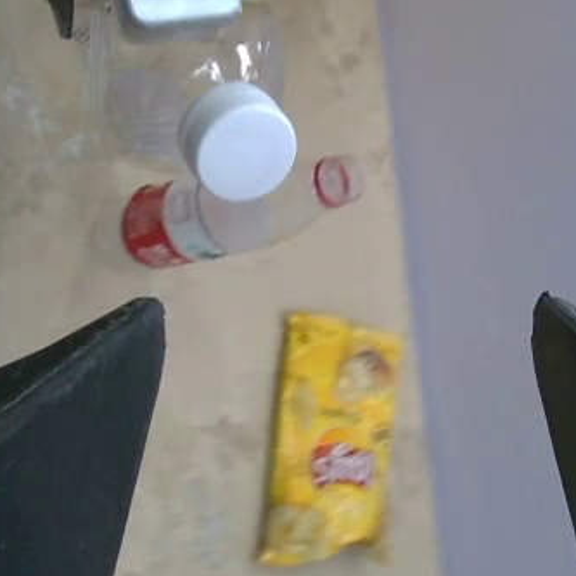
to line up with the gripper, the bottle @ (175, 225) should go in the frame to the right.
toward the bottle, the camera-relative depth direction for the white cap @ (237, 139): farther
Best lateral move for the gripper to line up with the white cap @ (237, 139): left.
